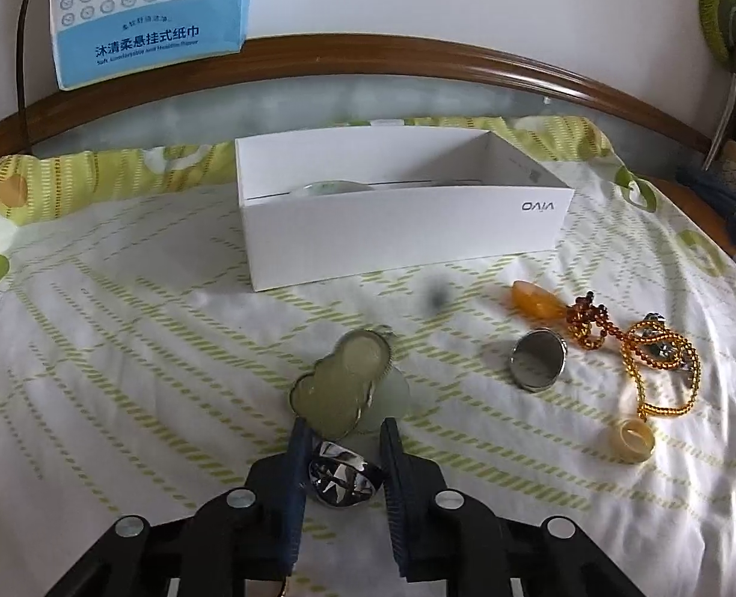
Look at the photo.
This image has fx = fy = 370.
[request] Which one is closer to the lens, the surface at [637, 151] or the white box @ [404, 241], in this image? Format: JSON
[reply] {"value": "white box @ [404, 241]"}
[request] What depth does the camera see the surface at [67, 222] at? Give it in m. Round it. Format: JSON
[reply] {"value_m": 0.21}
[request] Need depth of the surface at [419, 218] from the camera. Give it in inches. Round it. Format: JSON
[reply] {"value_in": 7}
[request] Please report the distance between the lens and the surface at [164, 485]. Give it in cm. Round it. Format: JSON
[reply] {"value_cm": 10}
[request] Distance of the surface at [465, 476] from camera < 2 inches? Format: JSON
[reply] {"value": false}
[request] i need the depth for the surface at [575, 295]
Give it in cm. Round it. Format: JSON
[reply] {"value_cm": 19}
